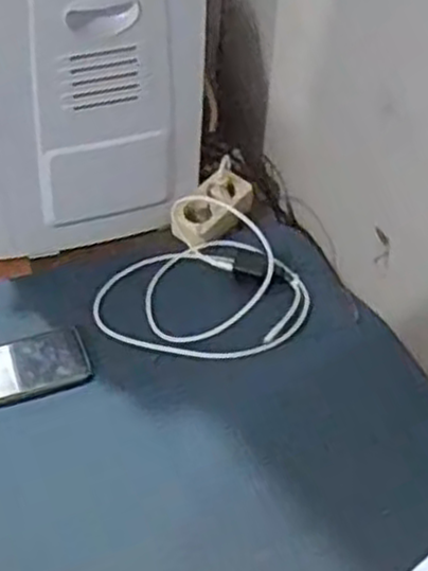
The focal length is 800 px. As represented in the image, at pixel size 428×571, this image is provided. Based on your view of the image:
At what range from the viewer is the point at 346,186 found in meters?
1.01

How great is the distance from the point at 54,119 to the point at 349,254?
389 millimetres

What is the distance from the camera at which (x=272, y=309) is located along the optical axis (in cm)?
91.7

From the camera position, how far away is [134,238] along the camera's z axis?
41.38 inches

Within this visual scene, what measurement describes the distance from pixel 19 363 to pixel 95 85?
0.33 m

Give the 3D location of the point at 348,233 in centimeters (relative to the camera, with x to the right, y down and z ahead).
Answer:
(16.4, -6.4, 100.7)

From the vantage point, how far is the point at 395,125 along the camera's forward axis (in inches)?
36.37

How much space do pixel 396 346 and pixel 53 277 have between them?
41.3cm

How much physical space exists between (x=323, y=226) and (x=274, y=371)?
26.0cm

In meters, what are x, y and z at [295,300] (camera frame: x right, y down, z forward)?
(0.093, 0.017, 0.939)

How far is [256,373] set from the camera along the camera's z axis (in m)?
0.86

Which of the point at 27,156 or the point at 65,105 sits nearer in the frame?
the point at 65,105

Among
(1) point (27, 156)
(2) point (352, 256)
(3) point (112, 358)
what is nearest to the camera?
(3) point (112, 358)

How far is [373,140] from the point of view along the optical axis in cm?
96.0

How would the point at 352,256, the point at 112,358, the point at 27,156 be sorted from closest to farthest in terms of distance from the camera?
the point at 112,358
the point at 352,256
the point at 27,156

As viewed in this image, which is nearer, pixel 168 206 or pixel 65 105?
pixel 65 105

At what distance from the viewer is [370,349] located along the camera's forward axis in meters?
0.89

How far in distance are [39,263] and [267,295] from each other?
305mm

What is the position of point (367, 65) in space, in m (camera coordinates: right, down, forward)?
(0.175, -0.253, 0.931)

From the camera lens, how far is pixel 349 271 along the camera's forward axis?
39.53 inches

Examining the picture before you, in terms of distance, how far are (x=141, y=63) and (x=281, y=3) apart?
9.13 inches

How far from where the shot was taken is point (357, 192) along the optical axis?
99.9 centimetres

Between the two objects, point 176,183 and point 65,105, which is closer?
point 65,105
